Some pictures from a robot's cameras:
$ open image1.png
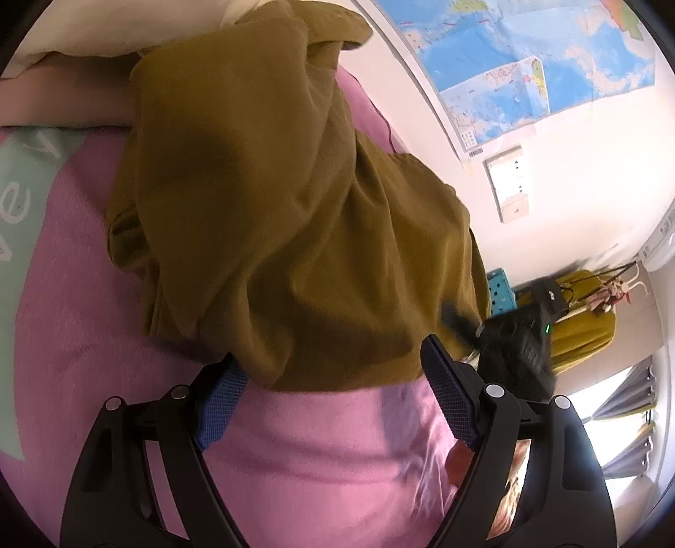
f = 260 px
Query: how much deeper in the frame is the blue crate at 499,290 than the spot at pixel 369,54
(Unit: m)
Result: 0.572 m farther.
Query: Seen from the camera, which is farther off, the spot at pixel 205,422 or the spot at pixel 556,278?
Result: I'd go with the spot at pixel 556,278.
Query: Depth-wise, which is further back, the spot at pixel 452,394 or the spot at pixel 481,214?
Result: The spot at pixel 481,214, I'd say.
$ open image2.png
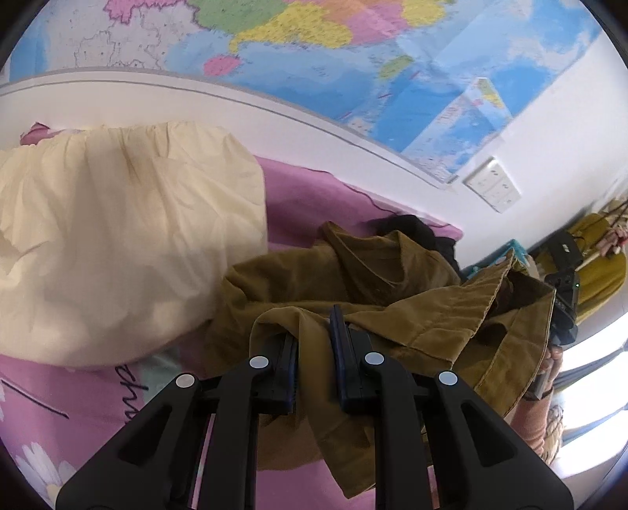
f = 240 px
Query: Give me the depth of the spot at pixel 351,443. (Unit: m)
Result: Maybe 0.073 m.
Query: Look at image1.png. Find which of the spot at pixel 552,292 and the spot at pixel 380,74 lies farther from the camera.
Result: I think the spot at pixel 552,292.
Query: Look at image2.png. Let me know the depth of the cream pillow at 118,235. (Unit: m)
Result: It's roughly 0.120 m from the lens.
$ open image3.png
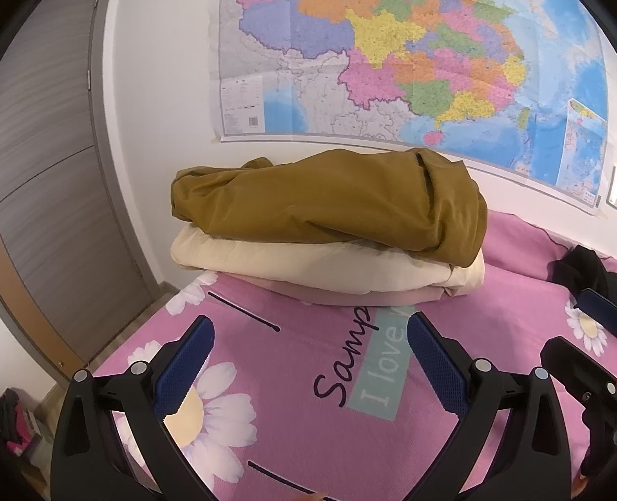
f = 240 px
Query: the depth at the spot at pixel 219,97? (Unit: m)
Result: 0.486 m.
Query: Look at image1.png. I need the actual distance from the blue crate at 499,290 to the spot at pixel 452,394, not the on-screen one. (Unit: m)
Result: Estimated: 0.900 m.
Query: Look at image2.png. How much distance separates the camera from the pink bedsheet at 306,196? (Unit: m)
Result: Estimated at 0.324 m.
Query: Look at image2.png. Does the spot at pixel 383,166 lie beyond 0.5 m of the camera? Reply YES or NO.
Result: NO.
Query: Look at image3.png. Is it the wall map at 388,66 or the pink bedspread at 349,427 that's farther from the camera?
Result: the wall map
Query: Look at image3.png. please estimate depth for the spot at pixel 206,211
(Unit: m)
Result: I'd estimate 0.301 m.
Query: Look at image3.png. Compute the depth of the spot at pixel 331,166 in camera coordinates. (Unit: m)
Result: Maybe 0.274 m.
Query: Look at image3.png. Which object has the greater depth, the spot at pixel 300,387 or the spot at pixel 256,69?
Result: The spot at pixel 256,69 is the farther one.
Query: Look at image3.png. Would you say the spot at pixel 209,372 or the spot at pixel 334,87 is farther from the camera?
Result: the spot at pixel 334,87
